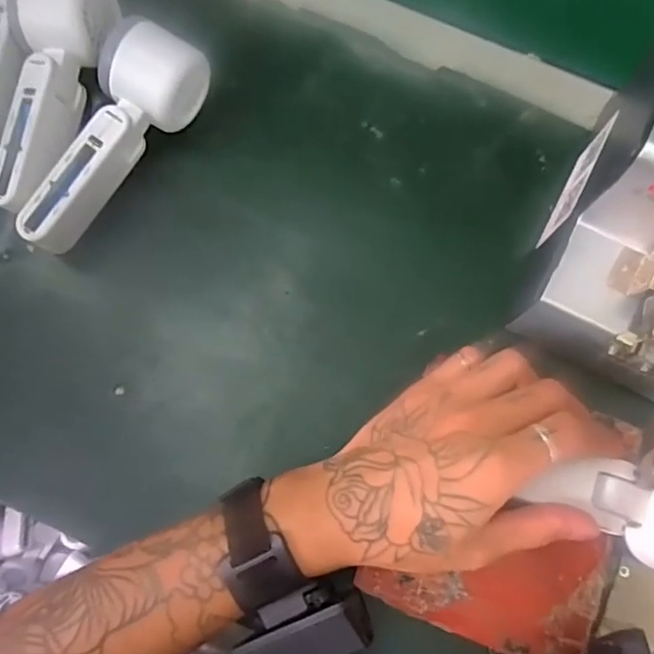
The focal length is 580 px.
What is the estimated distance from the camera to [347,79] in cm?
42.8

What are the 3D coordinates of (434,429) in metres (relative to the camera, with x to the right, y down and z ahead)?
(0.055, 0.052, 0.291)

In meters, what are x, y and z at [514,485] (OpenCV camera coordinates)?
(0.089, 0.076, 0.272)

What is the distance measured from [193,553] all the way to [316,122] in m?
0.301

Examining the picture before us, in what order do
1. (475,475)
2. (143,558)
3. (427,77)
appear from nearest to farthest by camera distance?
1. (475,475)
2. (143,558)
3. (427,77)

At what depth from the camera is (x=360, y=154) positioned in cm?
42.0

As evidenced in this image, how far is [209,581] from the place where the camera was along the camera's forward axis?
0.284m

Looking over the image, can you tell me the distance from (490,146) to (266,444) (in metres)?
0.258

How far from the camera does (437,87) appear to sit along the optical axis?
1.365ft

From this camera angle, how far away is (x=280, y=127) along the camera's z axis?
0.423 m

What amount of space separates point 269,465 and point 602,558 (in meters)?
0.203

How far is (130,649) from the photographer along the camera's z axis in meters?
0.281

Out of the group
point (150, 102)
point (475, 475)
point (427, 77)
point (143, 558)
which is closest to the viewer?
point (475, 475)

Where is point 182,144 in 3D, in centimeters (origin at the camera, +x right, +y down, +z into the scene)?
(-10.2, -12.8, 41.3)

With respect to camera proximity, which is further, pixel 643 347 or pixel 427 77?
pixel 427 77

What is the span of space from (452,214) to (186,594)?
28.8cm

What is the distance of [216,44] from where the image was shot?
43.1 centimetres

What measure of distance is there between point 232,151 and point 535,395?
0.267 metres

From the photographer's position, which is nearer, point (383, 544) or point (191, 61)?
point (383, 544)

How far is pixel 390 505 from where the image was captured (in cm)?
28.3

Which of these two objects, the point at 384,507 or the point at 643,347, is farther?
the point at 643,347

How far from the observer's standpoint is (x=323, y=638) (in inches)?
11.57

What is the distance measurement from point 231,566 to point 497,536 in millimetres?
133
